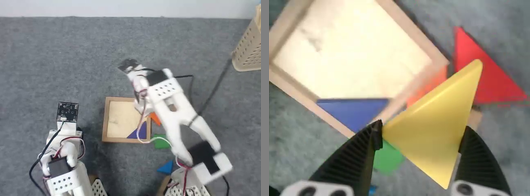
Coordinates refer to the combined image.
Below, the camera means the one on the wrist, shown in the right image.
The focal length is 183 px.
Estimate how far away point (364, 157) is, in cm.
9.4
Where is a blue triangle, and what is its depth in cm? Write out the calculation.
Position in the image: (352, 112)
Opposite edges: (352, 99), (353, 132)
Size in pixels = √((353 - 352)² + (132 - 99)²) = 33 px
Physical size ≈ 3.4 cm
Distance = focal length · physical size / size in pixels = 183 · 3.4 / 33 = 18.9 cm
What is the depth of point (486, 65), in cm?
16.1
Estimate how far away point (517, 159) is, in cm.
20.7
